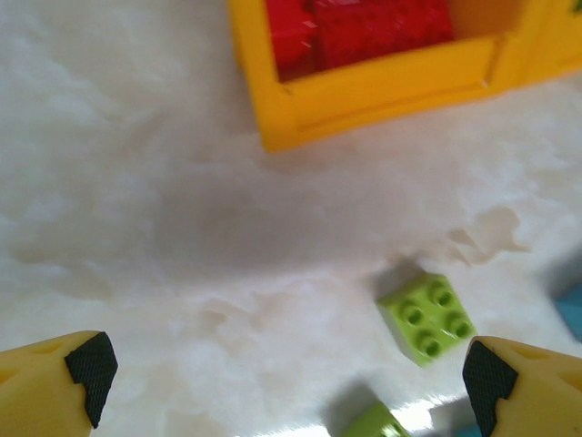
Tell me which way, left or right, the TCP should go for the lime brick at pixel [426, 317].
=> Hmm, right.
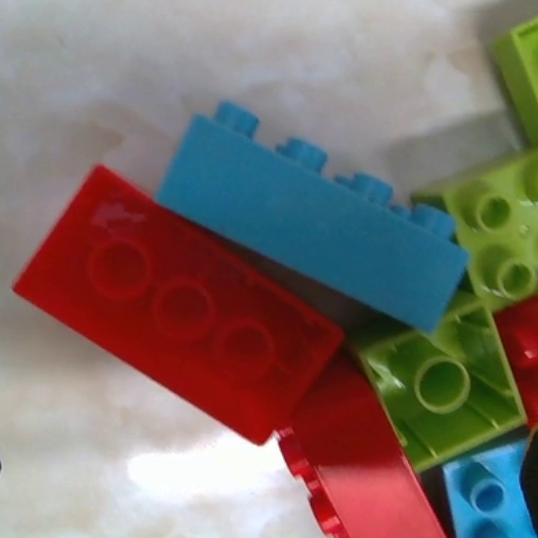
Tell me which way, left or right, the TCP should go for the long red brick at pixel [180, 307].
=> Hmm, left.
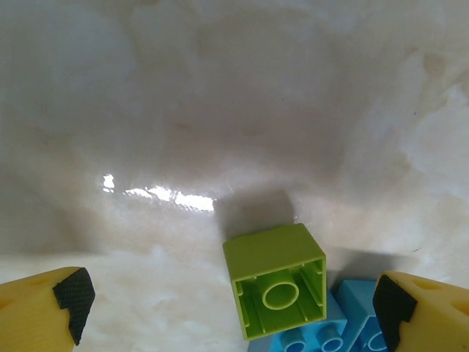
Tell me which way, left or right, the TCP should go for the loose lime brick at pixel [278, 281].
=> Hmm, right.
